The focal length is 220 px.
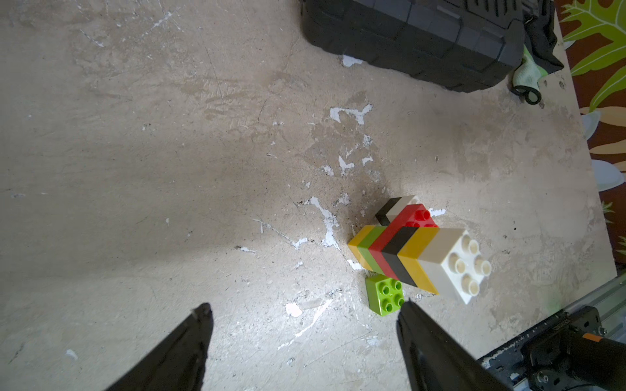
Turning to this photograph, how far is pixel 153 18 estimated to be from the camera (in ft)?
0.65

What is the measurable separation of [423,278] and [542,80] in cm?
51.9

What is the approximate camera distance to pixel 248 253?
20.4 centimetres

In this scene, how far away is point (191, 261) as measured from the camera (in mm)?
188

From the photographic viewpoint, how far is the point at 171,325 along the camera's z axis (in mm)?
178

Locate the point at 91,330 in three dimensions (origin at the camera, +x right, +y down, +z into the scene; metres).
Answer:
(-0.162, 0.096, 0.162)

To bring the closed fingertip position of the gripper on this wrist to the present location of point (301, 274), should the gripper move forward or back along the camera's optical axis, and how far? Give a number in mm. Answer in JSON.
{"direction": "forward", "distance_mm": 124}

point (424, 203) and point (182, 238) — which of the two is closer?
point (182, 238)

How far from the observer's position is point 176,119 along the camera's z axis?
7.74 inches

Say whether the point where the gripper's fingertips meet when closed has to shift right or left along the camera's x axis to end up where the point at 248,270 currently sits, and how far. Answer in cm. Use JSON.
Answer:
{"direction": "left", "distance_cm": 5.8}

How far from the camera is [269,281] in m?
0.21

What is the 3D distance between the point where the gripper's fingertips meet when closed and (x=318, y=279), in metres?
0.13

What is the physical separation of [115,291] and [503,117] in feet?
1.77

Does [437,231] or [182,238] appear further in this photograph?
[182,238]

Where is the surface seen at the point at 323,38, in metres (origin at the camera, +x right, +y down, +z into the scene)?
(0.014, -0.151, 0.231)

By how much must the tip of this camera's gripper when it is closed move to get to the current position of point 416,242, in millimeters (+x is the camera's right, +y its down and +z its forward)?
(78, -15, 67)

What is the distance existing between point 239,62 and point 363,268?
9.51 inches

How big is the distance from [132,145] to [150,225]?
6.5 cm

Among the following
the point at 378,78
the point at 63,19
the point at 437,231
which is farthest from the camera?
the point at 378,78

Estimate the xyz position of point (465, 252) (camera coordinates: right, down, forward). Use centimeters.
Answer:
(9.7, 3.5, 13.7)

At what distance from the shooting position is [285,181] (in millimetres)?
224

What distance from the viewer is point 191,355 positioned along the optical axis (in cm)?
7.9

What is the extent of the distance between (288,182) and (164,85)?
13.8cm

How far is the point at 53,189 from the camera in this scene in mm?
163

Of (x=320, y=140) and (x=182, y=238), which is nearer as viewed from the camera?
(x=182, y=238)

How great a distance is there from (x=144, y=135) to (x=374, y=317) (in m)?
0.28

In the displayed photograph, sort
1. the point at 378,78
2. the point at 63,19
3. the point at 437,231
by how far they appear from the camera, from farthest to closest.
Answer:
1. the point at 378,78
2. the point at 63,19
3. the point at 437,231
